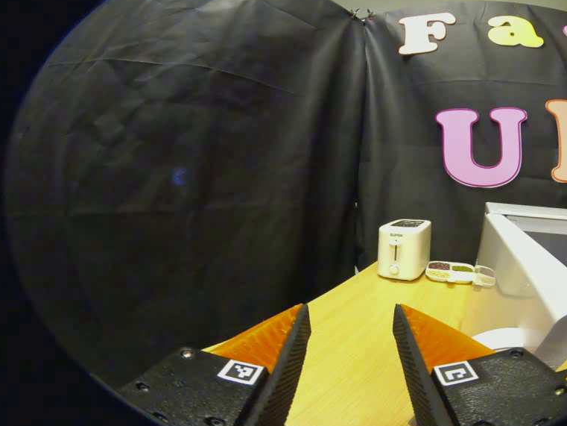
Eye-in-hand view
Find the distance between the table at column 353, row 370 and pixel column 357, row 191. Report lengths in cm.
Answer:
73 centimeters.
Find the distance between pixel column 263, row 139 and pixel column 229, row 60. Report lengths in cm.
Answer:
27 centimeters.
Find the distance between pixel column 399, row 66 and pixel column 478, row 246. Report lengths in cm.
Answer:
87 centimeters.
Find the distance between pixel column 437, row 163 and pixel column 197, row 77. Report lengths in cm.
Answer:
79 centimeters.
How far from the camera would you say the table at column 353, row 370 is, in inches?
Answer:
10 inches.
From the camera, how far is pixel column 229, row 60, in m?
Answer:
0.51 meters.
